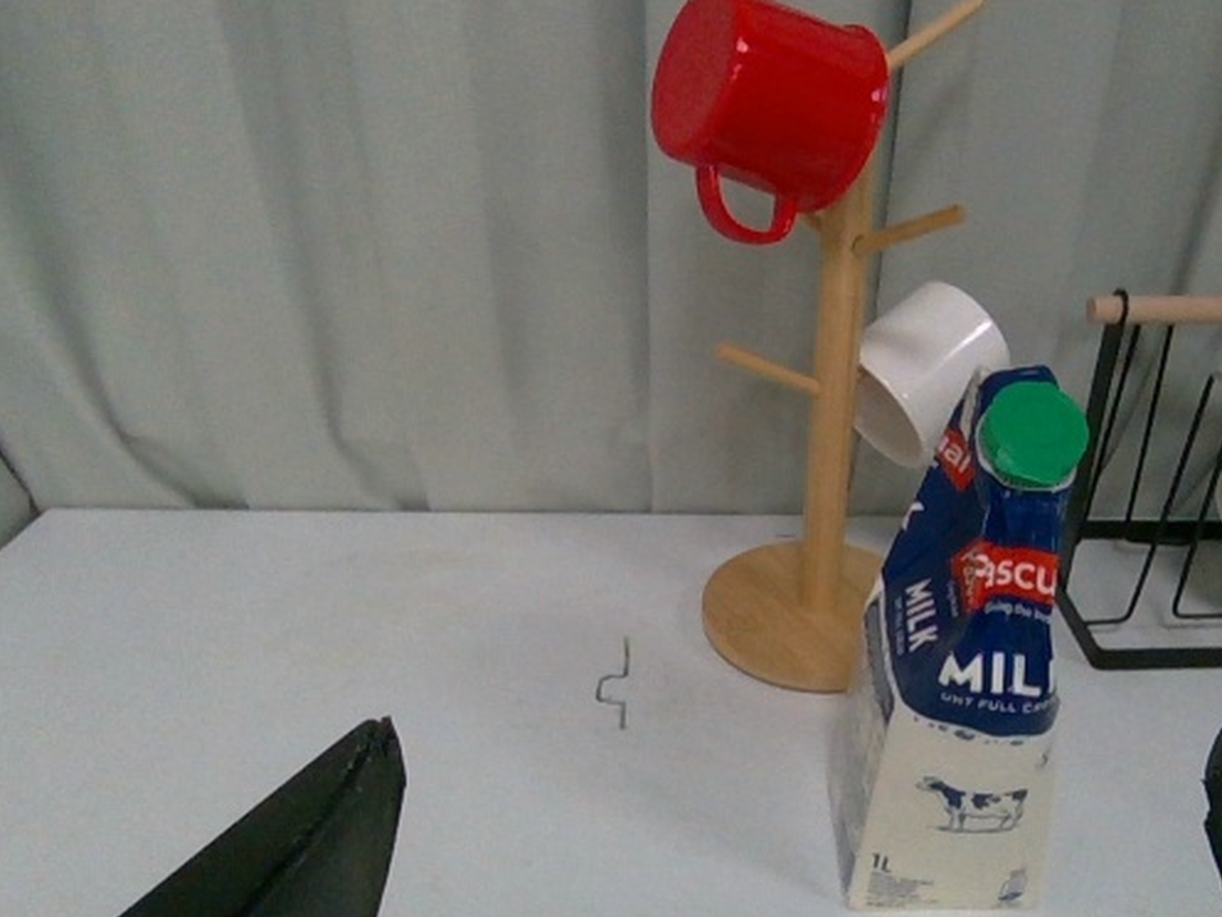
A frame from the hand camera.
Input: Would a ruler show the cup at (772, 94) as wider than 4.2cm? Reply YES or NO.
Output: YES.
Input: For the cup at (772, 94) and the wooden mug tree at (782, 605), which is farther from the camera?
Output: The wooden mug tree.
